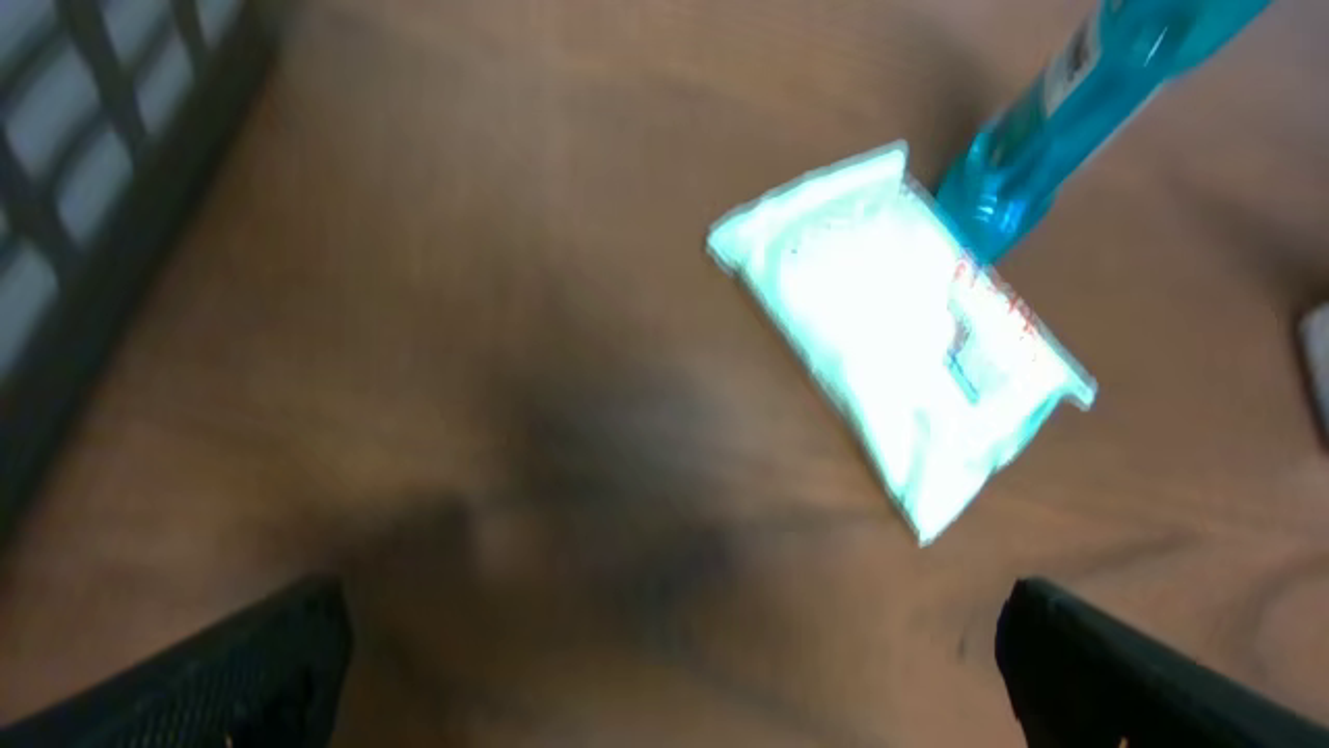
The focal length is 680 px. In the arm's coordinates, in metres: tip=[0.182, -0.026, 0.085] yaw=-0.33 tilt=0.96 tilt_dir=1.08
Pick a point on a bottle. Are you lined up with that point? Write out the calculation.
Bottle: at (1143, 40)
Going straight down, the gripper lands at: (580, 670)
Offset right in the image ≈ 0.142 m
Offset up in the image ≈ 0.168 m
Image right, in the arm's axes = (cos(yaw), sin(yaw)) = (cos(-0.33), sin(-0.33)) = (0.946, -0.324)
Image up, in the arm's axes = (-sin(yaw), cos(yaw)) = (0.324, 0.946)
Move = offset right * image right + offset up * image up = 0.142 * (0.946, -0.324) + 0.168 * (0.324, 0.946) = (0.189, 0.113) m
Target = tip + move = (0.182, -0.026) + (0.189, 0.113) = (0.371, 0.087) m
Length of the move = sqrt(0.189^2 + 0.113^2) = 0.220 m
Lined up (within 0.02 m)? 0.220 >= 0.02, so no
